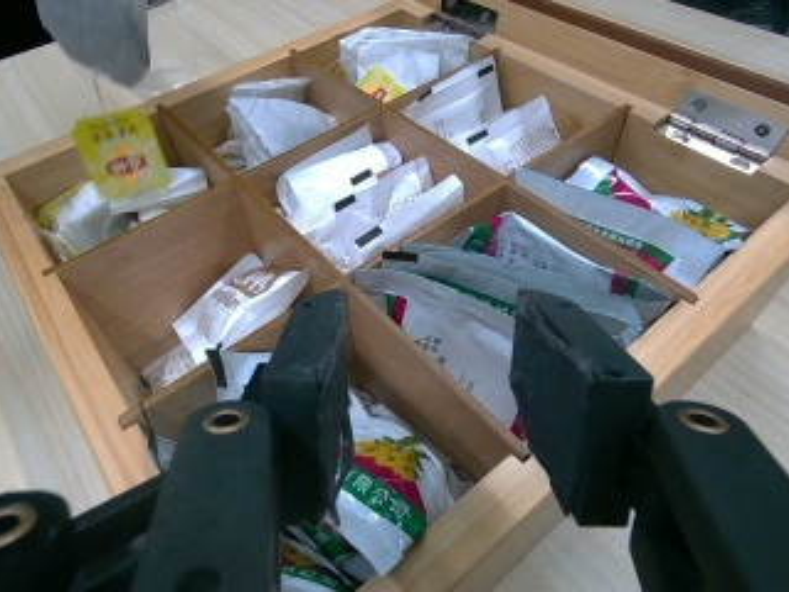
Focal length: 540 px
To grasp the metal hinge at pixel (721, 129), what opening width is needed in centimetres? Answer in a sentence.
The span of the metal hinge at pixel (721, 129) from edge to edge is 2.0 cm.
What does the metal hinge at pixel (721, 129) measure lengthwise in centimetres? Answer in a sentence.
The object referred to as the metal hinge at pixel (721, 129) is roughly 3.5 cm long.
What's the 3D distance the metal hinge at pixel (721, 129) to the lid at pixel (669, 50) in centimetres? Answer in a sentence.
A string stretched from the metal hinge at pixel (721, 129) to the lid at pixel (669, 50) would measure 3.7 cm.
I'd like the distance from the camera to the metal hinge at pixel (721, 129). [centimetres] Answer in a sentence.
The metal hinge at pixel (721, 129) has a depth from the camera of 19.9 cm.
